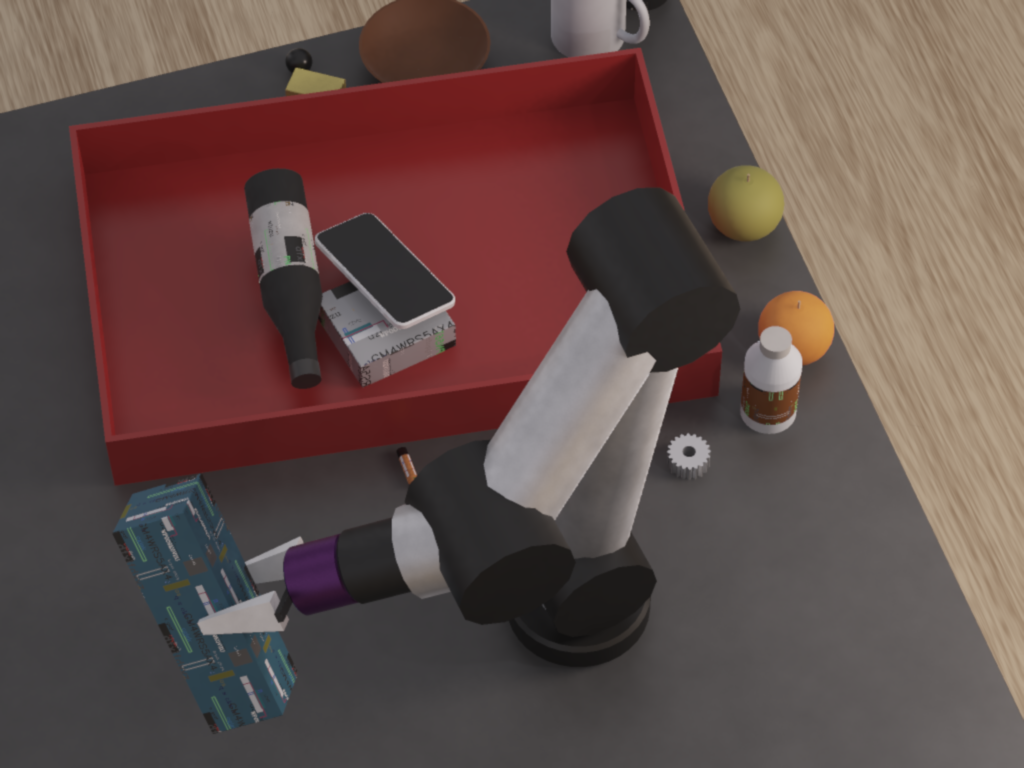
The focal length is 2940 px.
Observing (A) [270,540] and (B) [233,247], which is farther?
(B) [233,247]

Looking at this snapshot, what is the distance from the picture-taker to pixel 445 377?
2.924 m

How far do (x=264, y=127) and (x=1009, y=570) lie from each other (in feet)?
3.766

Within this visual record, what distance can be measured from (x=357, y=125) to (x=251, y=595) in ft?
2.444

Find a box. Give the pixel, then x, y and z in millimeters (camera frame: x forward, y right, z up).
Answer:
(196, 587), at (2447, -263, -170)

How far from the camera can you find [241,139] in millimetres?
3077

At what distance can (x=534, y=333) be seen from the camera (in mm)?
2955

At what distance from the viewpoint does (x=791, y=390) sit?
283.6 cm

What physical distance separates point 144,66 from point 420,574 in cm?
187.4

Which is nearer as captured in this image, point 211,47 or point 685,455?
point 685,455

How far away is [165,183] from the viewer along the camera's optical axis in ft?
10.076

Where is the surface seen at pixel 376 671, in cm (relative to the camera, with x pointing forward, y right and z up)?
(273.4, -12.6, -26.8)

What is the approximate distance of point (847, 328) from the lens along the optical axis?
3.841 m

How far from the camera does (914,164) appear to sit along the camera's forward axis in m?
4.000

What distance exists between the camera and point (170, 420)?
289.7 cm

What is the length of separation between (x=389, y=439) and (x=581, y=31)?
1.763 feet

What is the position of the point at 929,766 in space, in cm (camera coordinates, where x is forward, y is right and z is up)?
(267.2, 38.0, -34.8)

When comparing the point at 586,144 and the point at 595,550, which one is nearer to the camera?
the point at 595,550
